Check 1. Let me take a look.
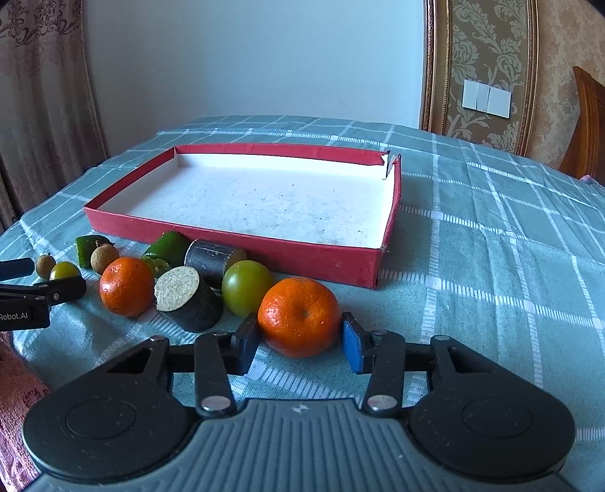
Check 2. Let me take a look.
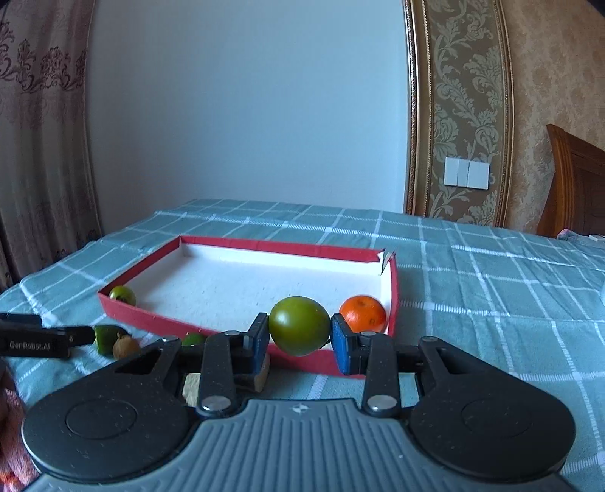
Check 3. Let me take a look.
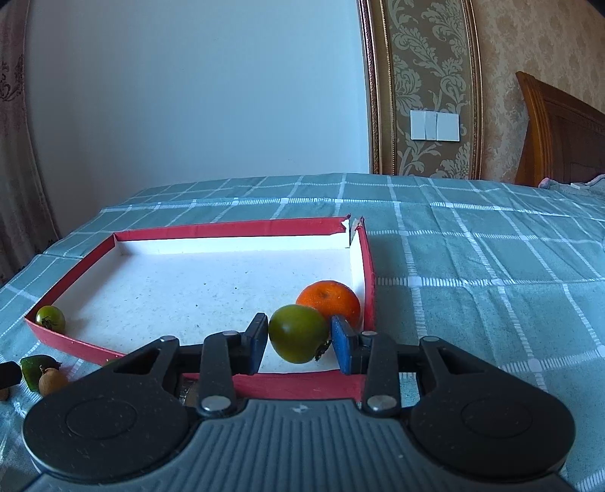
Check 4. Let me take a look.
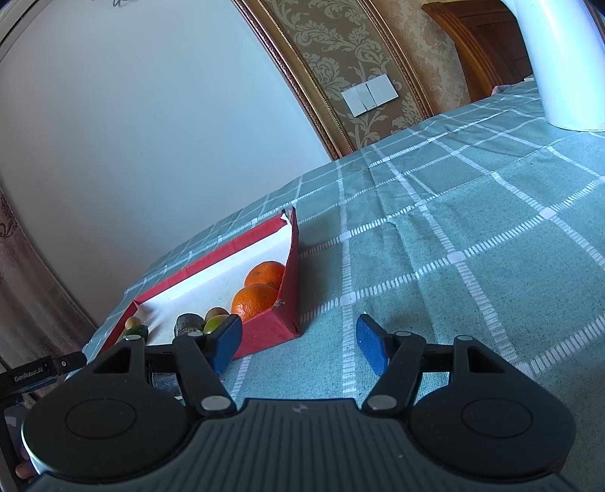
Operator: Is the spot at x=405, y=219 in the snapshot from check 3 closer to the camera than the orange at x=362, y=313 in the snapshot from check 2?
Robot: no
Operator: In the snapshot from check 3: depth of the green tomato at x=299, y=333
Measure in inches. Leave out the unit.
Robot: 5.3
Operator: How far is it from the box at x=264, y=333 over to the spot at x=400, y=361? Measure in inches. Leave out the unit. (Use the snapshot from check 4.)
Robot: 5.7
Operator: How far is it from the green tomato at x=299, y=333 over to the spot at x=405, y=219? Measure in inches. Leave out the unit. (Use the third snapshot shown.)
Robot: 11.2
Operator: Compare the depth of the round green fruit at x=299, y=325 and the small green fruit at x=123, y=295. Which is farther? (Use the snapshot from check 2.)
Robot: small green fruit
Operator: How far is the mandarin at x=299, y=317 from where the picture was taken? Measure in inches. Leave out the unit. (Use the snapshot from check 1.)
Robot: 4.8
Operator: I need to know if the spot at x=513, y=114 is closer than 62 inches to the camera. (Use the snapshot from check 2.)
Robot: yes
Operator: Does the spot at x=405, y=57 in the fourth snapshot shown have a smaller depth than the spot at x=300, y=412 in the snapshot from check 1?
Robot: no
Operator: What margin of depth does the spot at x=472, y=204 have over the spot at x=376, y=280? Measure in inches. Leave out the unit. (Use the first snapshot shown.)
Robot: 3.8
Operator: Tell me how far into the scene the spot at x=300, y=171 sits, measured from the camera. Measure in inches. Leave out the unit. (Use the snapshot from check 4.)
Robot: 35.6
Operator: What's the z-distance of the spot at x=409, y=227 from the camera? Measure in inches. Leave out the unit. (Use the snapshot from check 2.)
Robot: 21.9
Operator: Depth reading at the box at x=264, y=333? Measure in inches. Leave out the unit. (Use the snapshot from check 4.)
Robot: 8.1
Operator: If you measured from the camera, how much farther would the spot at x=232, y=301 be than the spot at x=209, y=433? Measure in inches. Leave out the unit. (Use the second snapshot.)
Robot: 10.8
